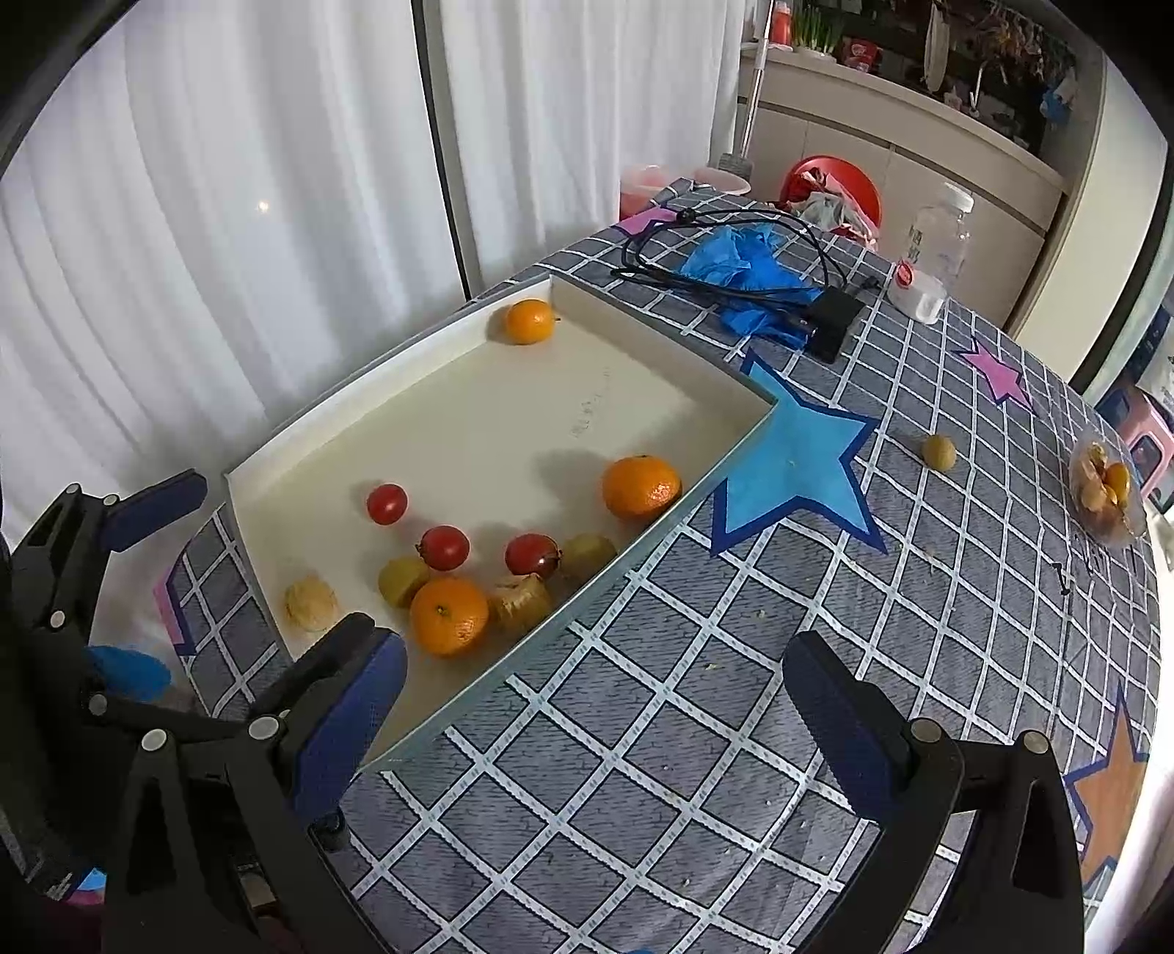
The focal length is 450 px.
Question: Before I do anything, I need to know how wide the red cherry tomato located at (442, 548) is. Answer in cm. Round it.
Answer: Just about 2 cm.

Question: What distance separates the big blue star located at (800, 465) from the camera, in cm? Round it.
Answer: Somewhere near 26 cm.

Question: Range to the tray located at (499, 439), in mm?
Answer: 268 mm or so.

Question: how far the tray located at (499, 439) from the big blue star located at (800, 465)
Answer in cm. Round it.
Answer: Somewhere around 19 cm.

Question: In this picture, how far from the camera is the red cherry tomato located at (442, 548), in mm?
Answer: 207 mm.

